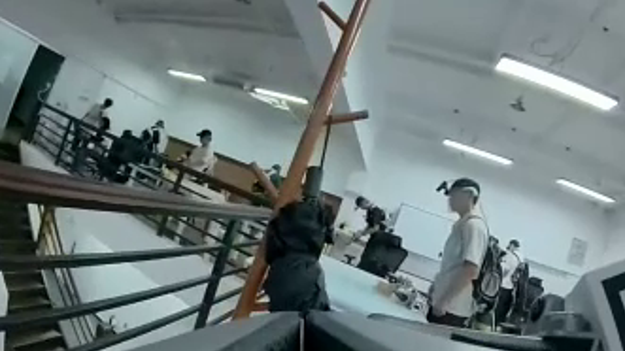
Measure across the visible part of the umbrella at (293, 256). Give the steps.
Real size ~ 10.1 cm
Edges: (265, 258), (320, 255)
Size in the image = sqrt((320 - 265)**2 + (258 - 255)**2) = 55 px
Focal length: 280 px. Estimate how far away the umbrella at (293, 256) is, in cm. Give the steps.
Depth = focal length * real size / size in the image = 280 * 10.1 / 55 = 51.4 cm
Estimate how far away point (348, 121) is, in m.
0.565
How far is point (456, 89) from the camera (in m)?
4.263
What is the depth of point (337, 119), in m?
0.562
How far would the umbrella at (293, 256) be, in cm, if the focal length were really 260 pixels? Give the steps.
Depth = focal length * real size / size in the image = 260 * 10.1 / 55 = 47.7 cm
